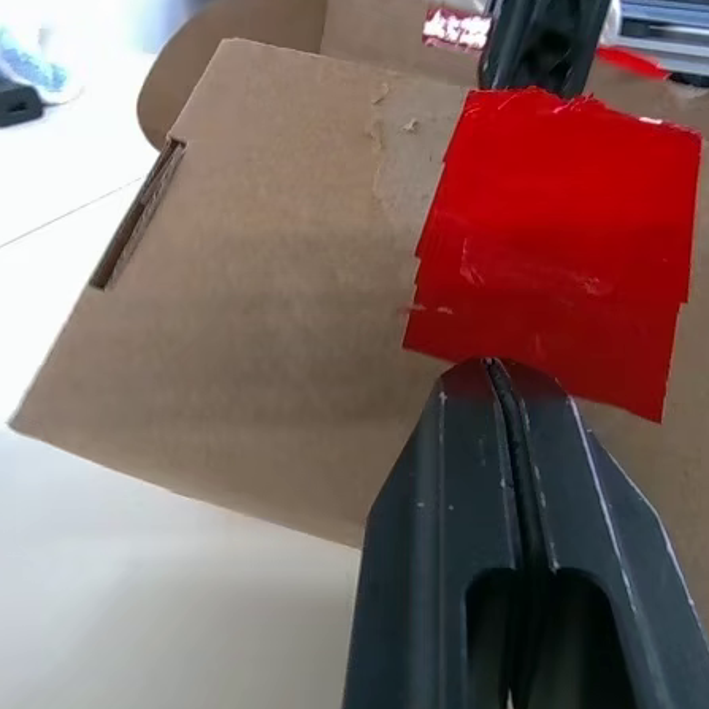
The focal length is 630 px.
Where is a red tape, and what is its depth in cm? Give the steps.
Pixel: (557, 245)
Edge pixels: (431, 203), (690, 279)
Apparent size = √((690 − 431)² + (279 − 203)²) = 270 px
Actual size ≈ 4.7 cm
Depth = focal length × actual size ÷ apparent size = 630 × 4.7 ÷ 270 = 11.0 cm
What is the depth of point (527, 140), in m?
0.115
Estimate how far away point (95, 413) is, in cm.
9.8
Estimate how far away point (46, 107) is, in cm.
50.9
